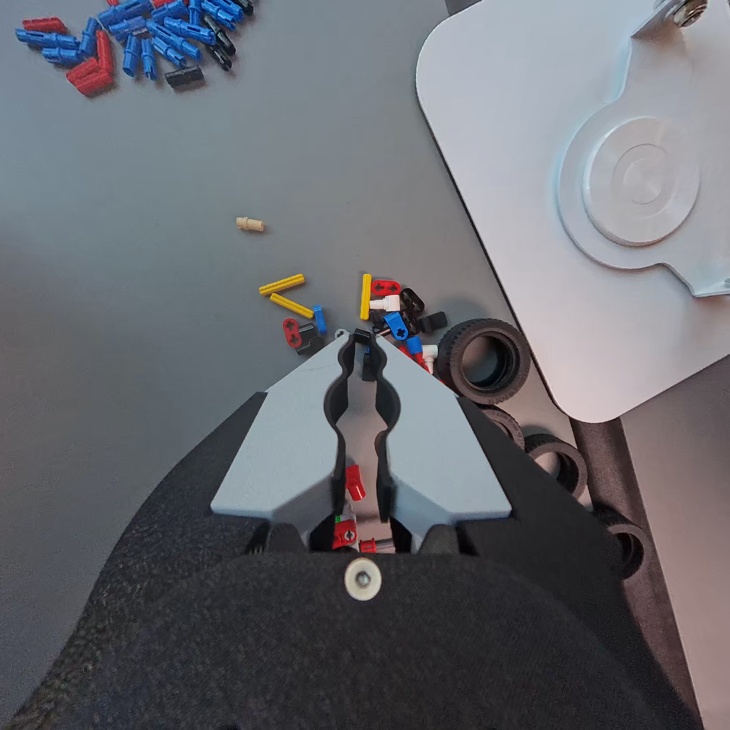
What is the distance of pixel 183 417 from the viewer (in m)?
0.163

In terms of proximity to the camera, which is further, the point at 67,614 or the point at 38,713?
the point at 67,614

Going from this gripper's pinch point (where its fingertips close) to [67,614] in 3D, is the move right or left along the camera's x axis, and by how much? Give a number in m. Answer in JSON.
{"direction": "left", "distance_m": 0.163}

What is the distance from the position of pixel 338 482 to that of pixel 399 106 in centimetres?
18.0

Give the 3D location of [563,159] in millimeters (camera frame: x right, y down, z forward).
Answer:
(102, -105, 157)

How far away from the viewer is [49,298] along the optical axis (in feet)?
0.495

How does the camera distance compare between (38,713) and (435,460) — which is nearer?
(38,713)

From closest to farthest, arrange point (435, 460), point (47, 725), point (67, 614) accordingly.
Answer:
point (47, 725) < point (435, 460) < point (67, 614)

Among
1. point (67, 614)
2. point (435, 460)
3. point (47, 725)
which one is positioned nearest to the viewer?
point (47, 725)

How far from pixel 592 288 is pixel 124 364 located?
0.253 metres

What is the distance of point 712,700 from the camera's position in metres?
0.212

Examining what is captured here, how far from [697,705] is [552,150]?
14.80 inches

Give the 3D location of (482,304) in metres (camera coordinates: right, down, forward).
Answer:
(0.065, -0.034, 0.169)

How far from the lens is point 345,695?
3.9cm

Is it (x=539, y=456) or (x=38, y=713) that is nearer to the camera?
(x=38, y=713)

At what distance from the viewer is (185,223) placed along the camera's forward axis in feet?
0.501

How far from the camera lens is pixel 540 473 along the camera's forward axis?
2.82 inches

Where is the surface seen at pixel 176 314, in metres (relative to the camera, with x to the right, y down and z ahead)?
(-0.096, -0.026, 0.157)

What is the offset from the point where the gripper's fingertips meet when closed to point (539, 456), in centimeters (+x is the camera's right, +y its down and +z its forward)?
(10.3, 6.9, 2.9)

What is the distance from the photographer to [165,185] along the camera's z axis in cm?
15.0

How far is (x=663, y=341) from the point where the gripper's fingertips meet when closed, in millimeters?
173

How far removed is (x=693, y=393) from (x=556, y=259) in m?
0.122

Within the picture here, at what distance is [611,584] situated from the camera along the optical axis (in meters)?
0.053

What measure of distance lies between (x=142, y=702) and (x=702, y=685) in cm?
35.9

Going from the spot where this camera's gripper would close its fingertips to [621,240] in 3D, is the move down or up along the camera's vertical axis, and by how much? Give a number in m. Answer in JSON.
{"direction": "up", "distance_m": 0.051}

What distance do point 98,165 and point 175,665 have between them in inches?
7.86

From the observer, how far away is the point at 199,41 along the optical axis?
0.140m
